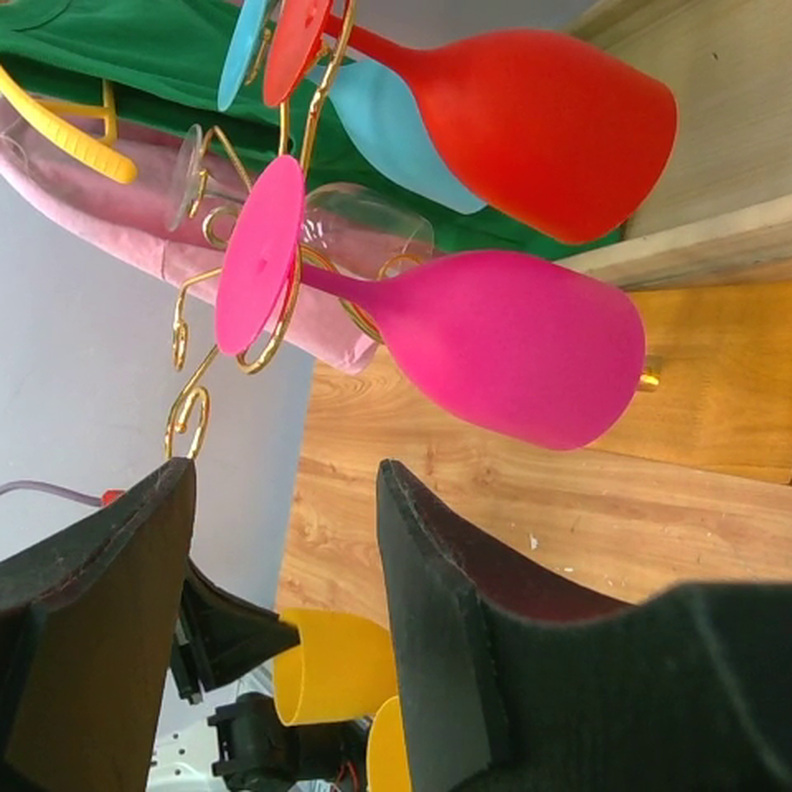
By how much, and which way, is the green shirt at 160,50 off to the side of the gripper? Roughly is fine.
Left by 4 in
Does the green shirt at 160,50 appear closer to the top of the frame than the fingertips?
Yep
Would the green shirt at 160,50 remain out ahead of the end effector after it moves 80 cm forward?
Nope
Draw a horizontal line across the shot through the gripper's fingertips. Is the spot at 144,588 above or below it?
Below
